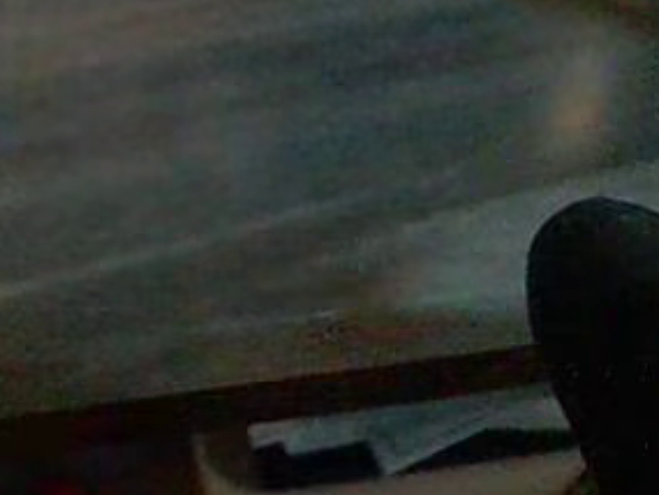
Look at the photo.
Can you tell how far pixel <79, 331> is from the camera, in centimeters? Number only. 14.6
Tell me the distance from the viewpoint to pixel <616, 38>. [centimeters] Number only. 20.0
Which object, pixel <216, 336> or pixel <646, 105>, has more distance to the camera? pixel <646, 105>
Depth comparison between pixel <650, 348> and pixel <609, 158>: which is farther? pixel <609, 158>
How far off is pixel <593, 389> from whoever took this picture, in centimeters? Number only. 9.3
